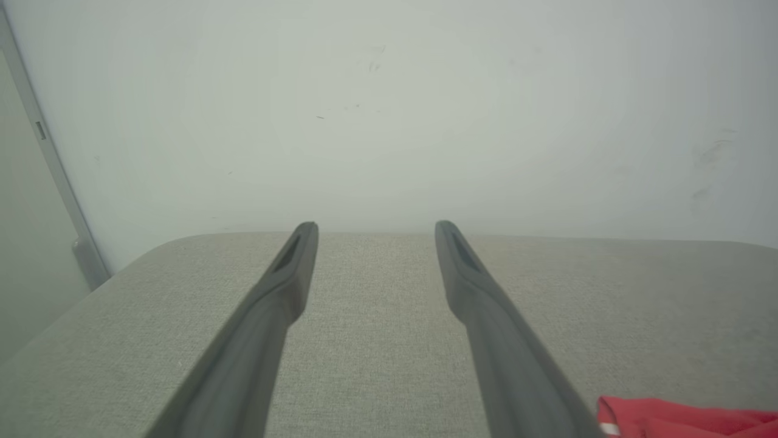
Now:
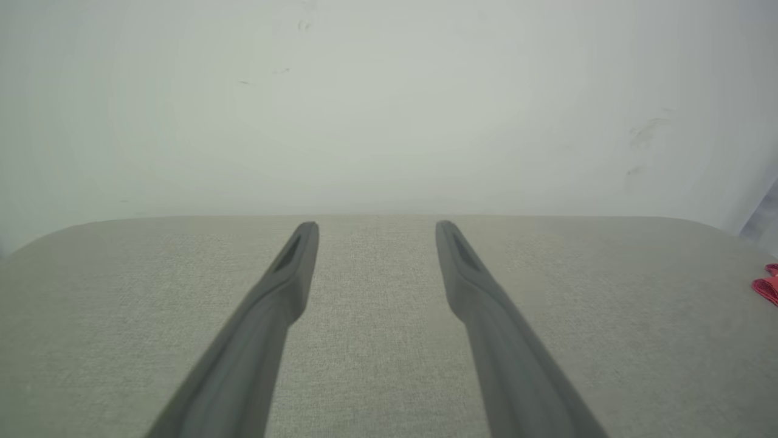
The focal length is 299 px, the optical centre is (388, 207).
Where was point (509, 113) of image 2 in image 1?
[564, 138]
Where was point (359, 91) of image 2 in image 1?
[421, 122]
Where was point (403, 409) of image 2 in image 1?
[480, 399]
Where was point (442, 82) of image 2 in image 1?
[497, 111]
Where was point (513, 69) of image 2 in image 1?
[567, 97]
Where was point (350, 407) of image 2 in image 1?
[434, 394]
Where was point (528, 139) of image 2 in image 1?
[584, 163]
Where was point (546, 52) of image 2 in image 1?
[600, 79]
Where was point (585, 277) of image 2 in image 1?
[647, 297]
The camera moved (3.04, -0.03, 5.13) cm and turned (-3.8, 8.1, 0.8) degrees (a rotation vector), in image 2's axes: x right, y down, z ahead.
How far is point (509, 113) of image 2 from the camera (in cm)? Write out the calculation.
Match in image 1: (564, 138)
Lens distortion: small
Corrected for the turn = (564, 138) rotated by (3.8, -8.1, -0.8) degrees = (513, 120)
Disparity in y = 120 - 113 = 7 px, too small to triangulate
Estimated depth ~ 59.4 cm
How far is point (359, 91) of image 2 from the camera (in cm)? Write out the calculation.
Match in image 1: (421, 122)
Lens distortion: small
Corrected for the turn = (421, 122) rotated by (3.8, -8.1, -0.8) degrees = (377, 100)
Disparity in x = 377 - 359 = 18 px
Pixels from centre = 377 - 388 = -11 px
Depth = (focal length * move right - pixels from centre * move ahead) / disparity = (299 * 3.04 - (-11) * 5.13) / 18 = (908.96 - (-56.43)) / 18 = 965.39 / 18 = 53.6 cm
